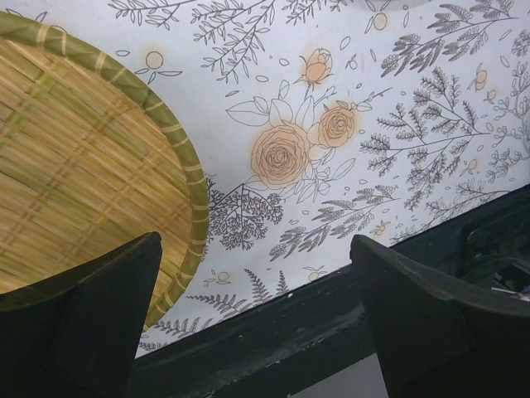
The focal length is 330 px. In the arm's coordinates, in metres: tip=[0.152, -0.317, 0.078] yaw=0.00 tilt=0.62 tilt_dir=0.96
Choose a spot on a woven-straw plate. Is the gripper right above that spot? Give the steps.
Woven-straw plate: pixel (100, 166)
Spot straight below the gripper: (220, 198)
Gap right in the picture ≈ -0.063 m
Gap up in the picture ≈ 0.029 m
Picture right, in the arm's axes = (cos(yaw), sin(yaw)) = (cos(0.00), sin(0.00)) = (1.000, 0.000)
Picture up, in the arm's axes = (-sin(yaw), cos(yaw)) = (0.000, 1.000)
Move = gap right · picture right + gap up · picture up = -0.063 · (1.000, 0.000) + 0.029 · (0.000, 1.000) = (-0.063, 0.029) m
Goal = tip + move = (0.152, -0.317) + (-0.063, 0.029) = (0.089, -0.288) m
Length of the move = √((-0.063)² + 0.029²) = 0.069 m
Lined up (within 0.02 m)? 0.069 ≥ 0.02, so no
